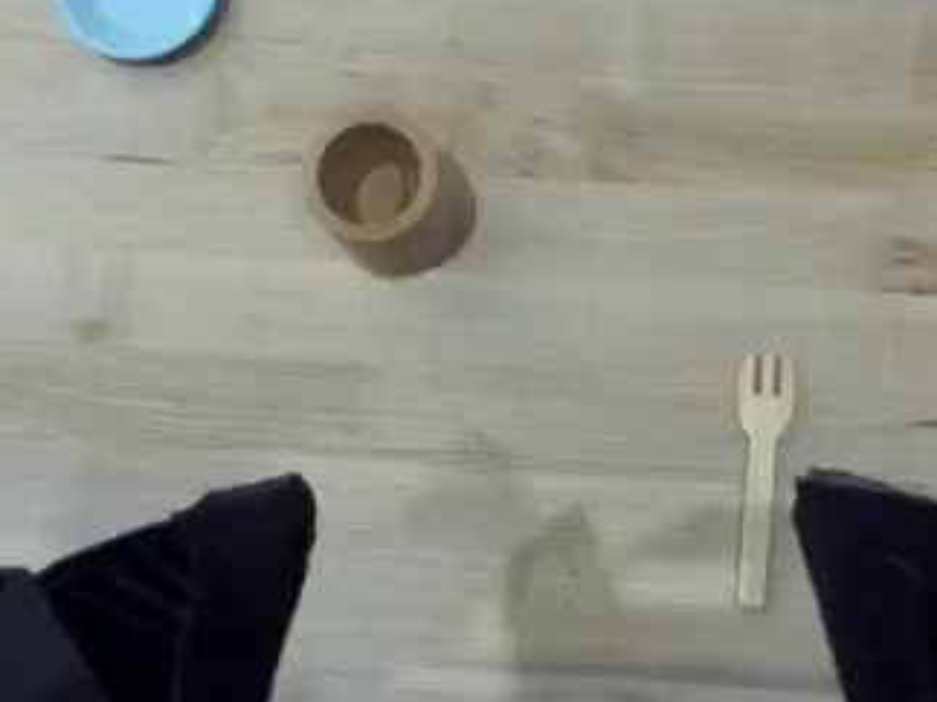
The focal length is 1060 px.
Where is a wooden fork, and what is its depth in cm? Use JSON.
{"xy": [758, 471], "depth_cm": 47.1}
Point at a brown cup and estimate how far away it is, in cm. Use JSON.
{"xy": [381, 192], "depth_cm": 46.8}
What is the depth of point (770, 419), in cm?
47.2
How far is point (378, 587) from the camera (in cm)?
47.5
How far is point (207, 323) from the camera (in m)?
0.49
